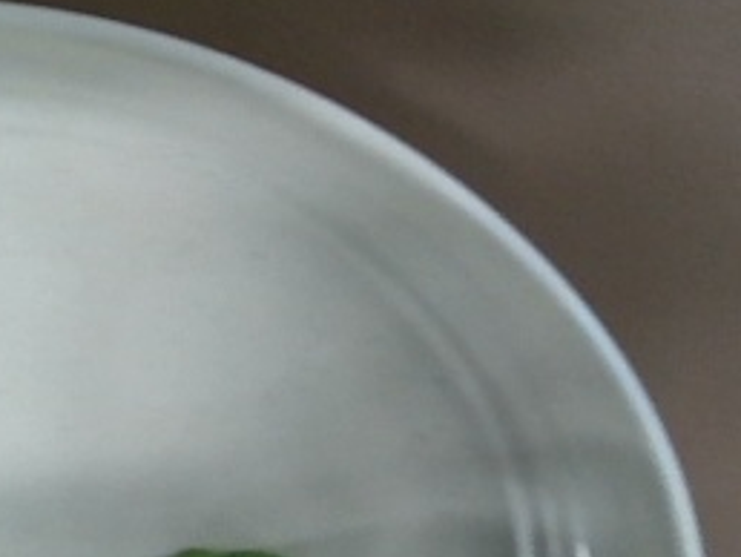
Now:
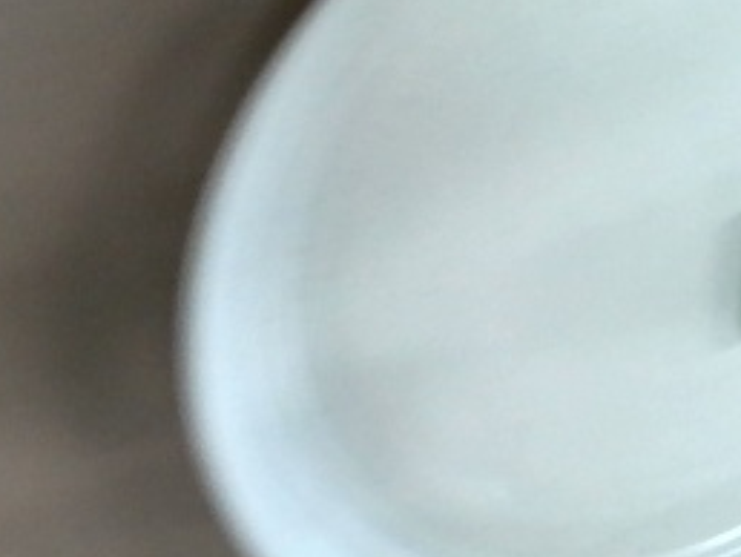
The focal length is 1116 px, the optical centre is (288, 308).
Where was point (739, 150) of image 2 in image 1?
[140, 484]
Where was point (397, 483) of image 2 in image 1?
out of view
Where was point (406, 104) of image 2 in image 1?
out of view
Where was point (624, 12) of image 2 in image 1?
out of view
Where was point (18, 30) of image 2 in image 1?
out of view
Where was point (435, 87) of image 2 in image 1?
out of view
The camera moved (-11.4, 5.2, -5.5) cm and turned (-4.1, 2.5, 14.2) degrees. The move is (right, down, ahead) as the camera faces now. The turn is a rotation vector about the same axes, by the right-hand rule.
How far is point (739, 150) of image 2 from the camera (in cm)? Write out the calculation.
Match in image 1: (140, 484)
Lens distortion: small
With the camera's turn undone = (140, 484) rotated by (4.1, -2.5, -14.2) degrees = (130, 441)
Disparity in x = 130 − 739 = -609 px
Pixels from centre = 130 − 288 = -158 px
Depth = (focal length × move right − pixels from centre × move ahead) / disparity = (1116 × (-11.4) − (-158) × (-5.5)) / (-609) = (-12722.4 − 869) / (-609) = -13591.4 / (-609) = 22.3 cm
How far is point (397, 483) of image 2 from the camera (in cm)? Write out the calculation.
Match in image 1: out of view, so can't triangulate
Depth by eye ≈ 24.4 cm
